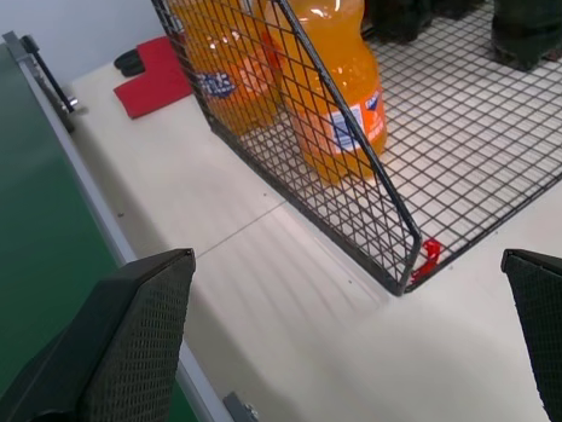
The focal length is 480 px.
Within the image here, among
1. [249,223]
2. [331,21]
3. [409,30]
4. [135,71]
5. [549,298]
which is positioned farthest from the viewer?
[135,71]

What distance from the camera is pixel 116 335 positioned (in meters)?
0.067

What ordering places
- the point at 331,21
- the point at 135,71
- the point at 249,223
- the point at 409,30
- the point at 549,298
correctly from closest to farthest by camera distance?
1. the point at 549,298
2. the point at 331,21
3. the point at 249,223
4. the point at 409,30
5. the point at 135,71

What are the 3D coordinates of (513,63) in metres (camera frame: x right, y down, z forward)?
(0.190, -0.121, 0.384)

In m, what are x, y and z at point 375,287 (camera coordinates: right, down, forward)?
(0.054, 0.043, 0.270)

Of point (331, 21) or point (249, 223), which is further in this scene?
point (249, 223)

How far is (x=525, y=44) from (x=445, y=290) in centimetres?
21.9

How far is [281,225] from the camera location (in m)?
0.327

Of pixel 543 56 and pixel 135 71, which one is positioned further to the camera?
pixel 135 71

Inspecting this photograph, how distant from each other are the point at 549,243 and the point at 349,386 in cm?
13.5

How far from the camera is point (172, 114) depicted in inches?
18.72

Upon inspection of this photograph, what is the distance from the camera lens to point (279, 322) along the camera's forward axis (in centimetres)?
27.1

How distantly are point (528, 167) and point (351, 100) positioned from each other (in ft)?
0.406

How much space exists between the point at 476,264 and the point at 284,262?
115 millimetres

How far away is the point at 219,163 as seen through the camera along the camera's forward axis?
39.7 centimetres

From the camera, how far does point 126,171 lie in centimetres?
42.7

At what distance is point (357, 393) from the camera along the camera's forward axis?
0.228 metres

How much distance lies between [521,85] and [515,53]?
0.025 meters

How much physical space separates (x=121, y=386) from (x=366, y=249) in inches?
9.24

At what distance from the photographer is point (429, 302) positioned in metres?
0.252

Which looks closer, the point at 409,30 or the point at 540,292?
the point at 540,292

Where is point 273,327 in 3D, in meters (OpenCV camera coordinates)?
(-0.004, 0.066, 0.270)

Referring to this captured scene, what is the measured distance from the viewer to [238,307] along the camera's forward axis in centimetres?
28.7
